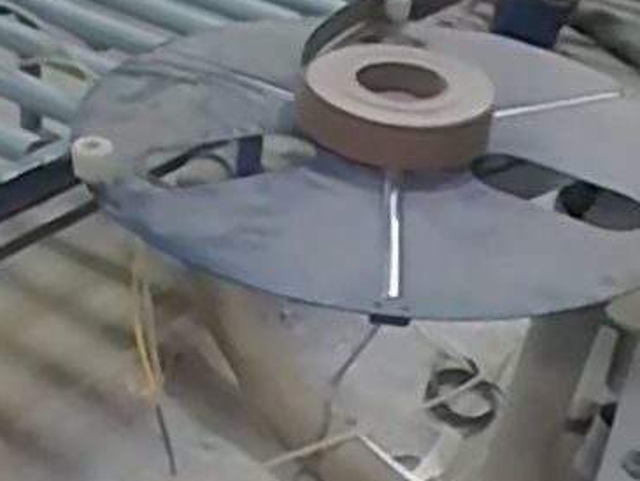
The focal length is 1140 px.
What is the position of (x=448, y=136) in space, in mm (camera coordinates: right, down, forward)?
(145, -118, 1286)

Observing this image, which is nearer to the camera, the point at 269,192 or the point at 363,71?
the point at 269,192

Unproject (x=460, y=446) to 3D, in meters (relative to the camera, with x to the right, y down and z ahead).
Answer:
(0.277, 0.407, 2.249)

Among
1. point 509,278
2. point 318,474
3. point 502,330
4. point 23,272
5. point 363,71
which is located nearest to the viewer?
point 509,278

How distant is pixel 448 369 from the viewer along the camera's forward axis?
2479mm

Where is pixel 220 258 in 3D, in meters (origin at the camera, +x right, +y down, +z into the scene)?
(-0.102, 0.019, 1.169)

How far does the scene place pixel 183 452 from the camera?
2188 millimetres

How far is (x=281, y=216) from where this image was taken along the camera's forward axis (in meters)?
1.179

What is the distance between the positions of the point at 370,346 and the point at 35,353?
761mm

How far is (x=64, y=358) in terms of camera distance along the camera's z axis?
2.603 metres

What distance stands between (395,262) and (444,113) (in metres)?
0.259

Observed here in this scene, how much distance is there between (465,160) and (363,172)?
4.63 inches

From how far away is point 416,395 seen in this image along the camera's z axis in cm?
248.4

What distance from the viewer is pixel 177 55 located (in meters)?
1.590

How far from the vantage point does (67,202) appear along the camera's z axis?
2.587 metres

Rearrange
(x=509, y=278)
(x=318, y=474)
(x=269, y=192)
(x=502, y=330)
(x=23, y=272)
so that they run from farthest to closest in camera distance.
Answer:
1. (x=23, y=272)
2. (x=502, y=330)
3. (x=318, y=474)
4. (x=269, y=192)
5. (x=509, y=278)

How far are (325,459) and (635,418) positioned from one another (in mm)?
650

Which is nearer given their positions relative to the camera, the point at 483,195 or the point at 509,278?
the point at 509,278

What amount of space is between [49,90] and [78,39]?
45.8cm

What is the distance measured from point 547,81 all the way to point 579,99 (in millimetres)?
54

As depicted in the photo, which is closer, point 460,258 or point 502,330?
point 460,258

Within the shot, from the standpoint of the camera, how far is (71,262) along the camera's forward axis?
2.867 metres

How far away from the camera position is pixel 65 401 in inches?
100.74
